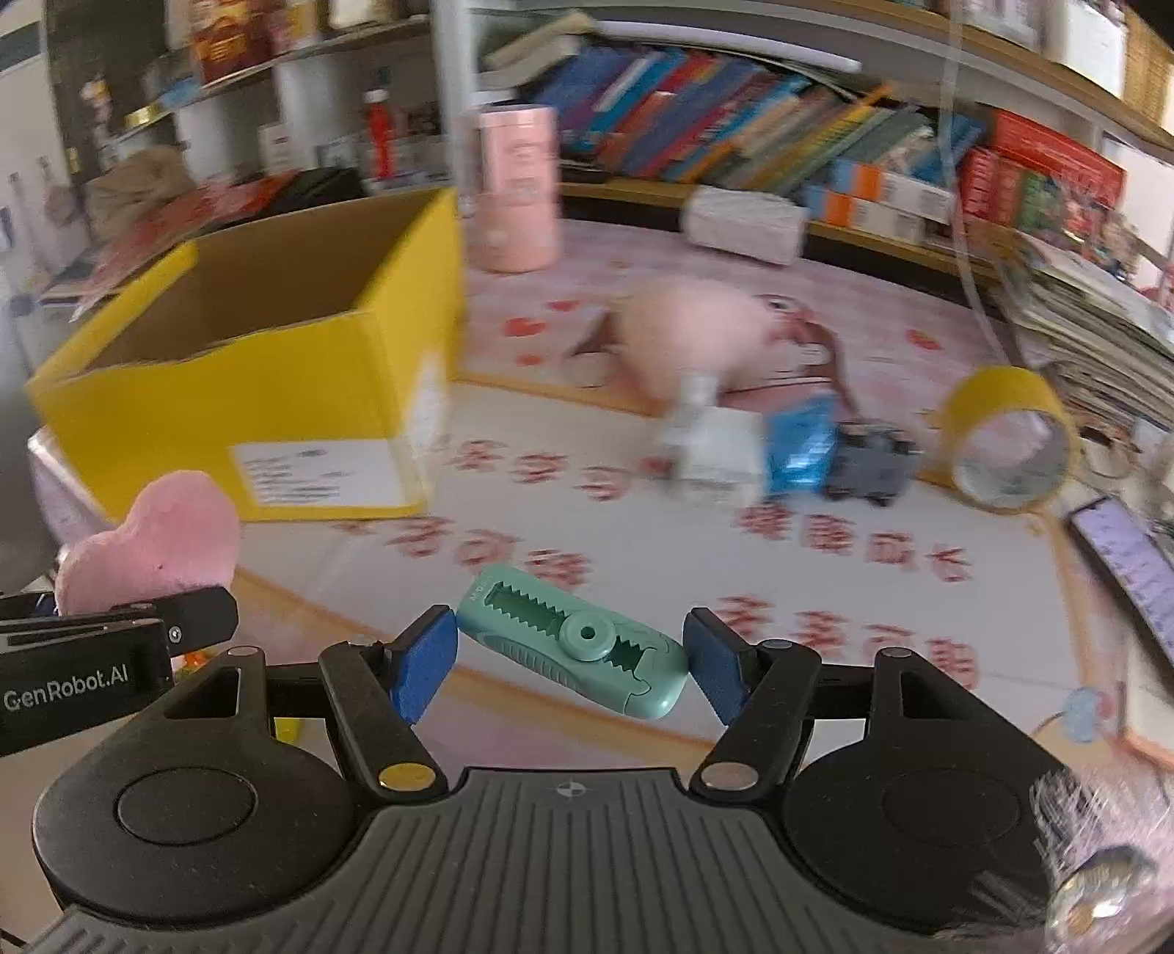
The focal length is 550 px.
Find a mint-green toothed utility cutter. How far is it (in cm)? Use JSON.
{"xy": [579, 638], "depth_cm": 13.0}
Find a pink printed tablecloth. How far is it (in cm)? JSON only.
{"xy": [734, 587], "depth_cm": 23.7}
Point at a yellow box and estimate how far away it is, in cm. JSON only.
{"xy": [243, 396], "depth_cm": 21.2}
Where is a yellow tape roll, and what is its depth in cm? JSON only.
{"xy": [1012, 439], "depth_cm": 30.7}
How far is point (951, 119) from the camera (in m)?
0.418
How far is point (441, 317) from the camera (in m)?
0.320
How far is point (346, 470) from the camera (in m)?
0.246
